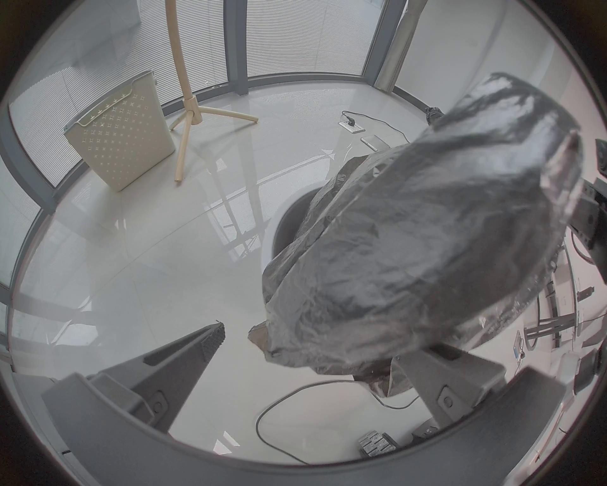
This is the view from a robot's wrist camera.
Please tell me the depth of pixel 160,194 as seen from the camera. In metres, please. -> approximately 0.451 m
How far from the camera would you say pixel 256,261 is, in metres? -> approximately 0.411 m
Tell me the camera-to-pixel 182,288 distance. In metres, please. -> approximately 0.355 m
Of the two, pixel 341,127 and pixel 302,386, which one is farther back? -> pixel 341,127
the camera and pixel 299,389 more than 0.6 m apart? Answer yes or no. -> no
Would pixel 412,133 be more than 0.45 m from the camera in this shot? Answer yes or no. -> yes
